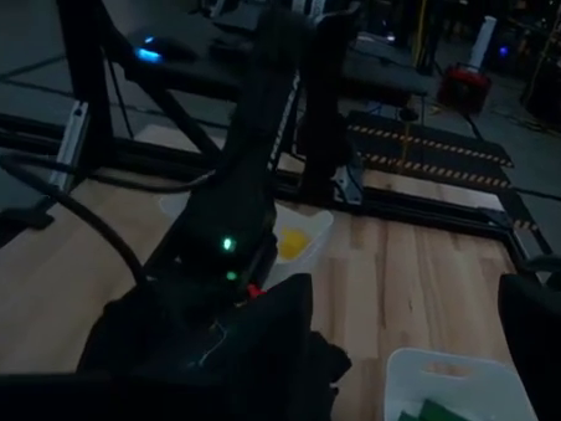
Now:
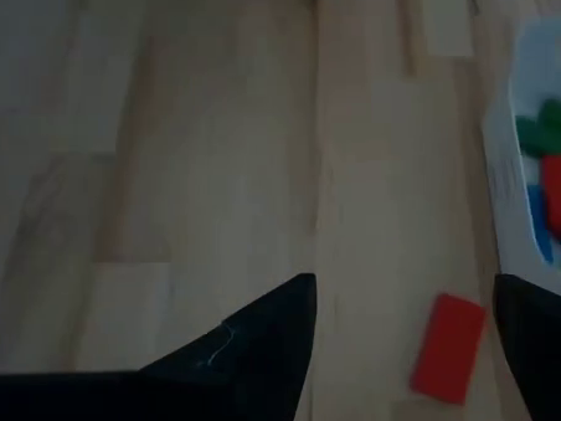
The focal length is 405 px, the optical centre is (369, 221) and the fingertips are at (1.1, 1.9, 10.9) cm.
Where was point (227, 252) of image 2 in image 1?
out of view
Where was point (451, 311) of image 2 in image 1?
out of view
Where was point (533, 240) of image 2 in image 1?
out of view
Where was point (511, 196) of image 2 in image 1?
out of view
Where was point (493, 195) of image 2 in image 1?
out of view
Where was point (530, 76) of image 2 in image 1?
[409, 380]
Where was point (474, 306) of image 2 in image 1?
out of view
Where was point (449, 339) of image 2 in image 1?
out of view
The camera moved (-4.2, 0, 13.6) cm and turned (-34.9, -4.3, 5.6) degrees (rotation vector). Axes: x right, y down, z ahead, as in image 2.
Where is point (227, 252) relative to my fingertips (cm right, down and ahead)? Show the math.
Match in image 1: out of view, so can't triangulate
Depth by eye ≈ 26.3 cm
Right of the camera = (x − centre x) × depth ÷ focal length = (227 − 369) × 26.3 ÷ 405 = -9.2 cm
Down from the camera = (y − centre y) × depth ÷ focal length = (252 − 221) × 26.3 ÷ 405 = 2.0 cm
Offset = (right, down, depth) − fingertips = (-9.2, 2.0, 26.3) − (1.1, 1.9, 10.9) = (-10.3, 0.1, 15.4) cm
Between the fingers? no
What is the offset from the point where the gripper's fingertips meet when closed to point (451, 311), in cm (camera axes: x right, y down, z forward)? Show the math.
Match in image 1: out of view, so can't triangulate
Depth by eye ≈ 25.1 cm
Right of the camera = (x − centre x) × depth ÷ focal length = (451 − 369) × 25.1 ÷ 405 = 5.1 cm
Down from the camera = (y − centre y) × depth ÷ focal length = (311 − 221) × 25.1 ÷ 405 = 5.6 cm
Offset = (right, down, depth) − fingertips = (5.1, 5.6, 25.1) − (1.1, 1.9, 10.9) = (4.0, 3.7, 14.2) cm
Between the fingers? no
